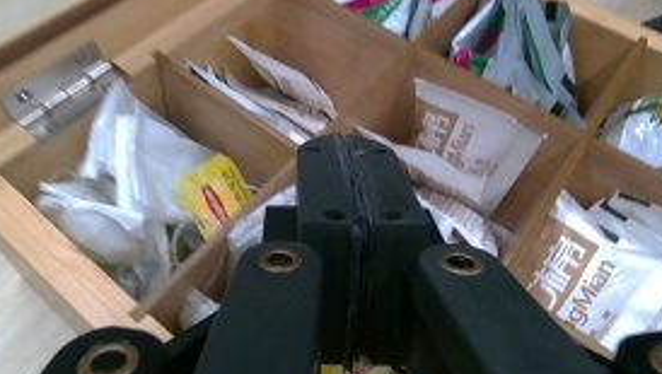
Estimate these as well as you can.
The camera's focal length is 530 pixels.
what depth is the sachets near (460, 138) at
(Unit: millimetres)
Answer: 205 mm
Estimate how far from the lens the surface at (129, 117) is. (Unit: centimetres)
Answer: 17.5 cm
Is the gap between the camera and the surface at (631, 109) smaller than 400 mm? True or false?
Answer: true
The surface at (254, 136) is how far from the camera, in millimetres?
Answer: 180 mm
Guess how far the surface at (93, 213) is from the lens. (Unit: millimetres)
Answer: 148 mm
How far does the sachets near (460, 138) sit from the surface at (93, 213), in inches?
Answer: 5.3 in
